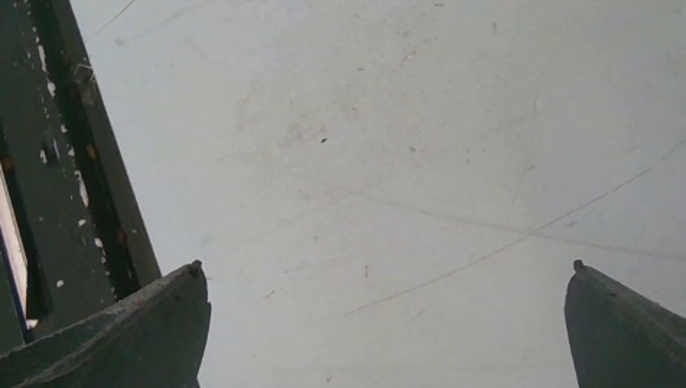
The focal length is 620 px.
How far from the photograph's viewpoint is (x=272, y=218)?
1.229 ft

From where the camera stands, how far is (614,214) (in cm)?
33.6

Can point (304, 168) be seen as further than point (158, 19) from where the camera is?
No

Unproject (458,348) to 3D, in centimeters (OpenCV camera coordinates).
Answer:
(6.4, 8.5, 33.7)

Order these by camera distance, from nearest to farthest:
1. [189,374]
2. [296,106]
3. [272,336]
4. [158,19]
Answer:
[189,374] → [272,336] → [296,106] → [158,19]

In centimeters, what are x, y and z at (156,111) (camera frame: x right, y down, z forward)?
(-11.7, -5.2, 40.5)

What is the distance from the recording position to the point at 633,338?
0.337 ft

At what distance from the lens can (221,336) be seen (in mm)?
365

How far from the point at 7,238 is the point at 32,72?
11.1cm

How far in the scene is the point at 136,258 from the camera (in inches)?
15.47

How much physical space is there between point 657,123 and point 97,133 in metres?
0.347

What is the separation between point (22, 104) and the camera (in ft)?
1.386

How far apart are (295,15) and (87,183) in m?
0.168

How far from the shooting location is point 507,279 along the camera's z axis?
34.0 centimetres

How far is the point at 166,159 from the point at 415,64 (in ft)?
0.539

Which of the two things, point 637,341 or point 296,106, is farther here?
point 296,106

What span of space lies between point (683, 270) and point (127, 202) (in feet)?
1.084

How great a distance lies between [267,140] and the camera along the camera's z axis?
1.267ft

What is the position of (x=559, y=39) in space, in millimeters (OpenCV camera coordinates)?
(129, -92, 363)

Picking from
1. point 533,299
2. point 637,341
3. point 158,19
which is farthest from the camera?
point 158,19

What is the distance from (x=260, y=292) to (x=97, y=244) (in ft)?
0.352

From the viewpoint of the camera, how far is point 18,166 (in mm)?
413

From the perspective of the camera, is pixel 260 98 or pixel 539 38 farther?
pixel 260 98
